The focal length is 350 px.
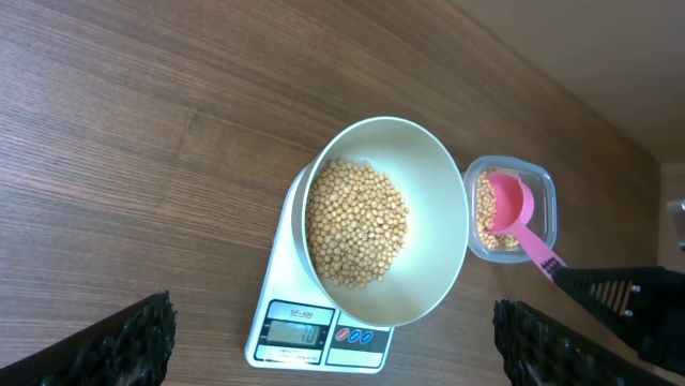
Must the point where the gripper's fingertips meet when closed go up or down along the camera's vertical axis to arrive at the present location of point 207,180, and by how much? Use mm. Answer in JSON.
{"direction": "up", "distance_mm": 46}

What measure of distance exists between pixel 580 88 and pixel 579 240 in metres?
0.266

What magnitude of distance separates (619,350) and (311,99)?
72.9 centimetres

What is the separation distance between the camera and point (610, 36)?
1.587 ft

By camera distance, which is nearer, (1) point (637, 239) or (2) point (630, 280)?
(2) point (630, 280)

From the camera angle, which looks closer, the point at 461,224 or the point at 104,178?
the point at 104,178

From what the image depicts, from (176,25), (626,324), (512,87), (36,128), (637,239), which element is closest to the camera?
(36,128)

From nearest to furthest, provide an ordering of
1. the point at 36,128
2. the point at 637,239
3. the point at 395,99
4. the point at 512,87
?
1. the point at 36,128
2. the point at 395,99
3. the point at 512,87
4. the point at 637,239

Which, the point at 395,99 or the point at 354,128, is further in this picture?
the point at 395,99

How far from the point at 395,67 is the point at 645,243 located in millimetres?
697

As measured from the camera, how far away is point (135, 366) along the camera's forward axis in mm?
81

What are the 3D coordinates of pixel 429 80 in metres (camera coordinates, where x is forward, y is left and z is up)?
(0.452, -0.113, 0.148)

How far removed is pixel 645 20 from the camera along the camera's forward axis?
17.68 inches

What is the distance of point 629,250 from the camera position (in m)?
0.688

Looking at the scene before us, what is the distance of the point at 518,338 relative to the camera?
8.9 cm

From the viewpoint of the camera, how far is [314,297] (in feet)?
1.068

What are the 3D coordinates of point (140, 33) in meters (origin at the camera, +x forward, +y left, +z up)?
(0.291, 0.172, 0.136)

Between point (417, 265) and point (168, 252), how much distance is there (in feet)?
0.738

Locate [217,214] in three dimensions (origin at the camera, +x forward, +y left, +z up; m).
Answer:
(0.311, 0.113, -0.019)

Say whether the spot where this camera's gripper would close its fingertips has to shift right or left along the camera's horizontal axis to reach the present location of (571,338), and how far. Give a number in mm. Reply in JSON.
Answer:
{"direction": "right", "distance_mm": 48}

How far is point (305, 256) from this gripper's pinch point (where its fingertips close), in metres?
0.153

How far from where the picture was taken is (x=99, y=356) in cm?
6.8

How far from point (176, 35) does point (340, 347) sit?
12.93 inches

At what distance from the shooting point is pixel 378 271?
0.336 m

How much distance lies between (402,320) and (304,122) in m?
0.212

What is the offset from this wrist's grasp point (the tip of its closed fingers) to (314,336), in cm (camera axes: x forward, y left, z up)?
(23.4, 2.7, -10.1)

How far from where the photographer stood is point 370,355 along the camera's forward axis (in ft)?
1.177
